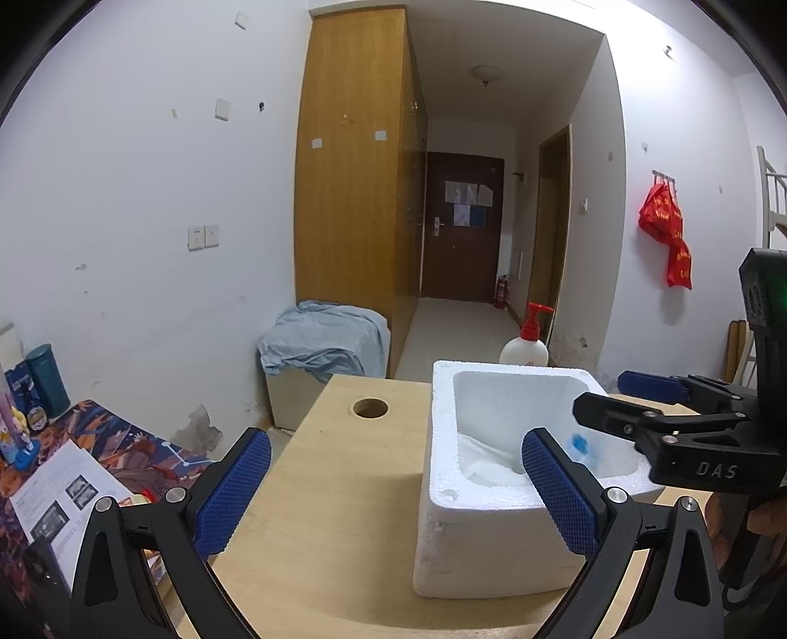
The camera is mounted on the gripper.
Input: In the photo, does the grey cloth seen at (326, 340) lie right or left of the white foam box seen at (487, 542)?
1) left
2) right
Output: 1
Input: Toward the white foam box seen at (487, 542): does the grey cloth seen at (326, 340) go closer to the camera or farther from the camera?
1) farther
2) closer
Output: 2
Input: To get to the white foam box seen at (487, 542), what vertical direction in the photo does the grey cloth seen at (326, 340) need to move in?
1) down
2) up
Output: 1
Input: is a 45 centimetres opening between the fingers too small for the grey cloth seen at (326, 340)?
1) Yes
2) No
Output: 1
